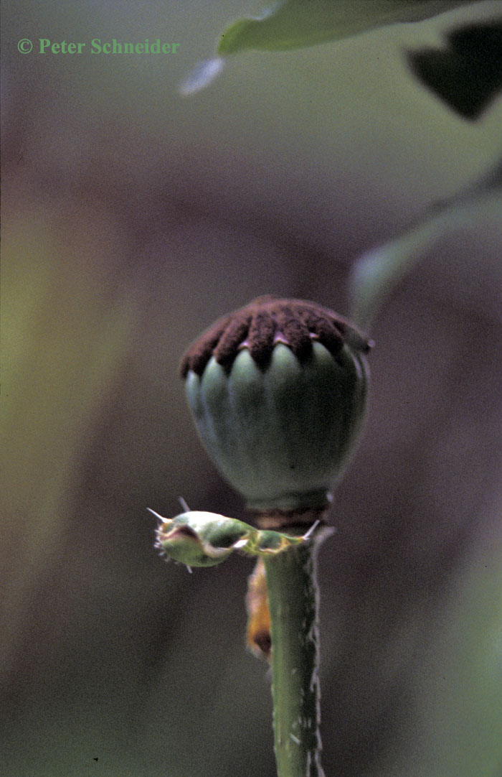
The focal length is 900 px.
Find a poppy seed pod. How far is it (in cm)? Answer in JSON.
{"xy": [278, 400], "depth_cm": 12.3}
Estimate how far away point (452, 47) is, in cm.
13.3
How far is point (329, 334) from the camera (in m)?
0.13
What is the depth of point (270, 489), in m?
0.13
